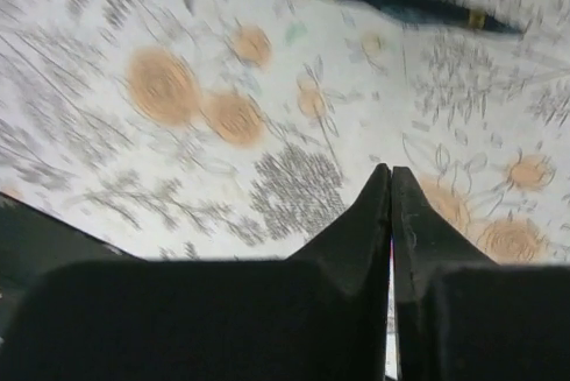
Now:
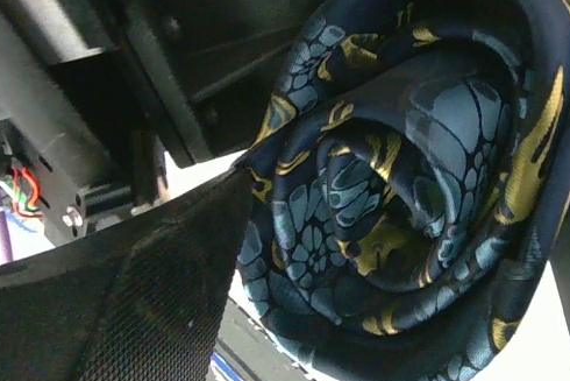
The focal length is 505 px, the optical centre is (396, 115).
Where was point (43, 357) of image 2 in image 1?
on the gripper
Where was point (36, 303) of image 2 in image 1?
on the gripper
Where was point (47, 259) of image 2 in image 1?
on the gripper
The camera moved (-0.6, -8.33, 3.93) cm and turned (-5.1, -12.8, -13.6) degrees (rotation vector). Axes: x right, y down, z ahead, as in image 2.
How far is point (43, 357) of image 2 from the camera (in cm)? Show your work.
In image 1: it moves with the camera, so can't triangulate
Depth ~ 6.3 cm
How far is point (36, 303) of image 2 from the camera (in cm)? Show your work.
In image 1: it moves with the camera, so can't triangulate
Depth ~ 6.1 cm
